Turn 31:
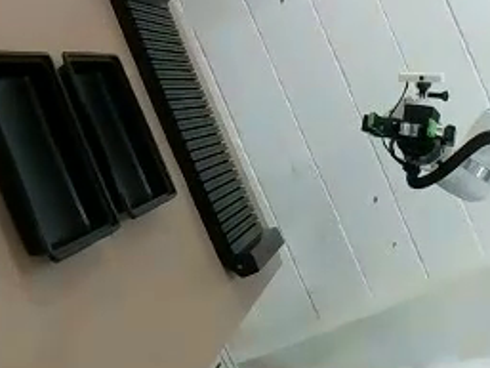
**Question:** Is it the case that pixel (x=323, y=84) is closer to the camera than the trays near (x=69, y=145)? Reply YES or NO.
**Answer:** NO

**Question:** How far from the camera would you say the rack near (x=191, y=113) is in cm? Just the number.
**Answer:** 102.5

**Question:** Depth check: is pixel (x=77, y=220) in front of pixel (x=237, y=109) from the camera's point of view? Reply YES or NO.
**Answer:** YES

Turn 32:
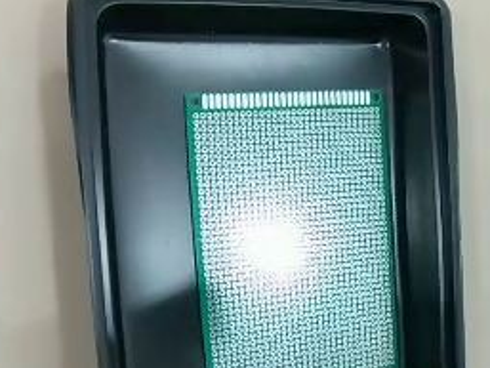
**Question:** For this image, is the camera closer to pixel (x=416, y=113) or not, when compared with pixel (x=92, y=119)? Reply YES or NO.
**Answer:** NO

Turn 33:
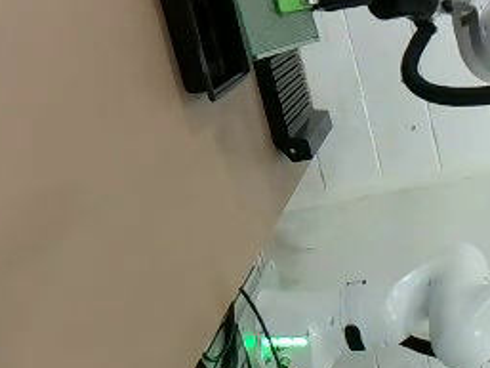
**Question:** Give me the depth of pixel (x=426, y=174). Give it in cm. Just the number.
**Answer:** 215.3

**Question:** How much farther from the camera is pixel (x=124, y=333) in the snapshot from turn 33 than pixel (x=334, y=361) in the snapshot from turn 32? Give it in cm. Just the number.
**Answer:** 22.4

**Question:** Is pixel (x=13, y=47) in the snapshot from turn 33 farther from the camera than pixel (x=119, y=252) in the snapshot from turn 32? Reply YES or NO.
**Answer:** YES

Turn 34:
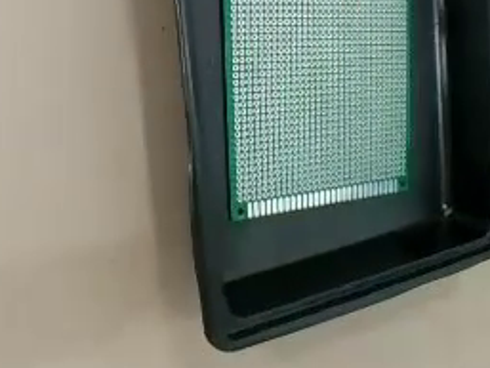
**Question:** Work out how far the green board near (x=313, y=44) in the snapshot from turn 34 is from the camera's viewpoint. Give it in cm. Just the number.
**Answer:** 24.3

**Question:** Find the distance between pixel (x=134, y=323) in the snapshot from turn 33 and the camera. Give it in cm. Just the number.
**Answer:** 50.8

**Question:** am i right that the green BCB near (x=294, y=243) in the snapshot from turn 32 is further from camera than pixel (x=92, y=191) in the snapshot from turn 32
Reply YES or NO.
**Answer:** YES

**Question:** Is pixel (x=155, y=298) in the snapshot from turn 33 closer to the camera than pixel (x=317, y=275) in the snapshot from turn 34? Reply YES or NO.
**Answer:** NO

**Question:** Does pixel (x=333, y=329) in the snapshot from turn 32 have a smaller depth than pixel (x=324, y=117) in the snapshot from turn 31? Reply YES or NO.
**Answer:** YES

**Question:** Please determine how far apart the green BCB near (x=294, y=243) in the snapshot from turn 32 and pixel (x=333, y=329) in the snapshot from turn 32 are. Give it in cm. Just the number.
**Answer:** 3.8

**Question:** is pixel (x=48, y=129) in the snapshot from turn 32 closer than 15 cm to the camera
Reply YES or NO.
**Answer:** NO

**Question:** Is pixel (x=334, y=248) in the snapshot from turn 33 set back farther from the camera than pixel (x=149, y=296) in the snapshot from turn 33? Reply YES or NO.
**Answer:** YES

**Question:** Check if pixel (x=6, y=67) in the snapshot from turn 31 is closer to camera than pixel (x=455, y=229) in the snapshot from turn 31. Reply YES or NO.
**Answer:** YES

